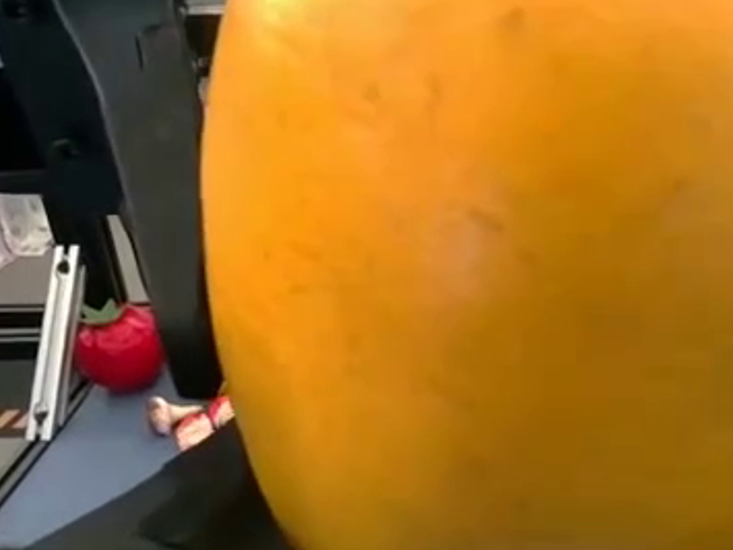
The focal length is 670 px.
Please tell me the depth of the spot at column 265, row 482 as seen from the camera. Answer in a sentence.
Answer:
The spot at column 265, row 482 lies at roughly 7.0 centimeters from the camera.
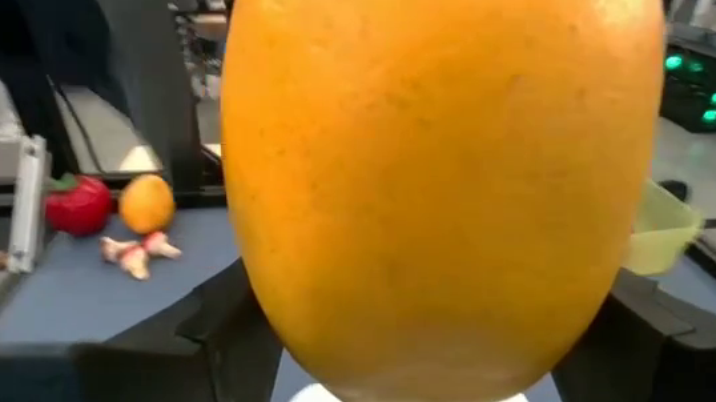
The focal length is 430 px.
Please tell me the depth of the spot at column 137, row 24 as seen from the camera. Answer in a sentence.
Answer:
The spot at column 137, row 24 lies at roughly 8.6 centimeters from the camera.
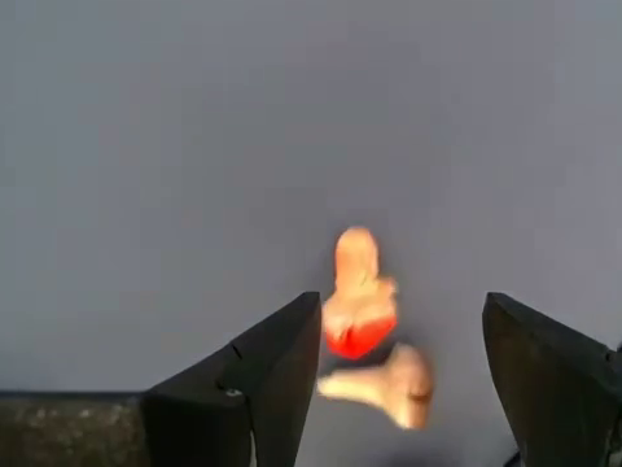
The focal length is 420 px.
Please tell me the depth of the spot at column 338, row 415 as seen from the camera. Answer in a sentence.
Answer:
The spot at column 338, row 415 lies at roughly 17.0 centimeters from the camera.
